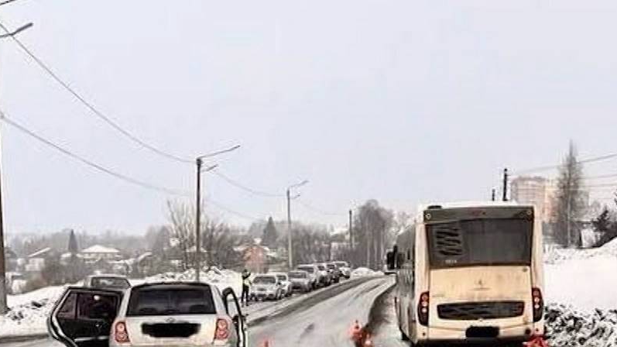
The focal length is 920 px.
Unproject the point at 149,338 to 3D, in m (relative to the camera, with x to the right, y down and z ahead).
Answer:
(-1.97, 2.04, 11.17)

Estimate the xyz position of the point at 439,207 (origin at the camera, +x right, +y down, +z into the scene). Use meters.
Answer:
(2.47, 0.67, 17.55)

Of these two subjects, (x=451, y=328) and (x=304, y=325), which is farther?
(x=304, y=325)

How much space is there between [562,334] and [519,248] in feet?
13.4

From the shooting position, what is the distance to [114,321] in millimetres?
11377

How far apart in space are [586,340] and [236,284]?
3132 cm

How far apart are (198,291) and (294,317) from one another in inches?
789

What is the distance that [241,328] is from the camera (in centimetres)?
1269

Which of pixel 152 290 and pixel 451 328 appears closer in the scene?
pixel 152 290

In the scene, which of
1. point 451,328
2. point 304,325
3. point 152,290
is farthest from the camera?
point 304,325

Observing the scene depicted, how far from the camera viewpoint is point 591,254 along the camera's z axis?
150ft

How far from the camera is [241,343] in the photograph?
12.7m

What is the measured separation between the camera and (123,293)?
1257 cm

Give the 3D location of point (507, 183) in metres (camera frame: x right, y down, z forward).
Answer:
(16.27, 0.87, 76.37)

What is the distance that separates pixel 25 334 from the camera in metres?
25.3

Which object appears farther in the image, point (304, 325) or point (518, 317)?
point (304, 325)

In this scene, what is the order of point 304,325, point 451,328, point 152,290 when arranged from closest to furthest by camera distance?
1. point 152,290
2. point 451,328
3. point 304,325

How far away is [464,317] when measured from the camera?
17233 millimetres

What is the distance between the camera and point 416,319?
57.9ft

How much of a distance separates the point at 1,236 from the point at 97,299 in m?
15.7

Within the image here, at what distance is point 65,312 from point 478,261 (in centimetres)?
797

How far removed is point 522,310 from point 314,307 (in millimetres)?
20764

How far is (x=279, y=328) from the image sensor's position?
26.5 meters
